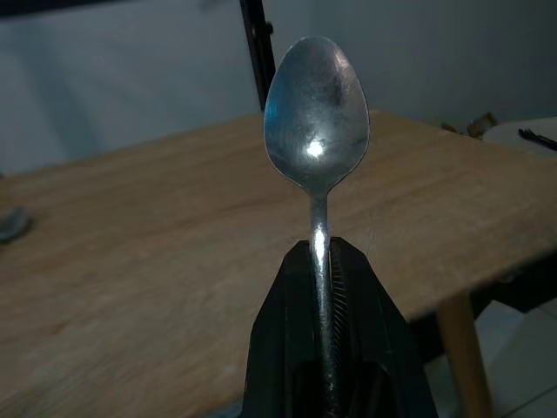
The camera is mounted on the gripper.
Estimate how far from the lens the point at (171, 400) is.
Roughly 20.9 cm from the viewpoint.
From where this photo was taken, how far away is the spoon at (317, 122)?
Depth: 12.0 cm.
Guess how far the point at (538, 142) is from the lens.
Maybe 104.4 cm.
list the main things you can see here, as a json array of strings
["metal spoon", "black gripper", "wooden table", "pale wall"]
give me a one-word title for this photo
spoon
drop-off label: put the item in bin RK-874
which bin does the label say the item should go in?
the label says it should go in bin RK-874.
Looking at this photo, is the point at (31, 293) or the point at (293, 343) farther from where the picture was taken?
The point at (31, 293) is the more distant one.
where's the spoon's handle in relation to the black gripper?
between the gripper's jaws
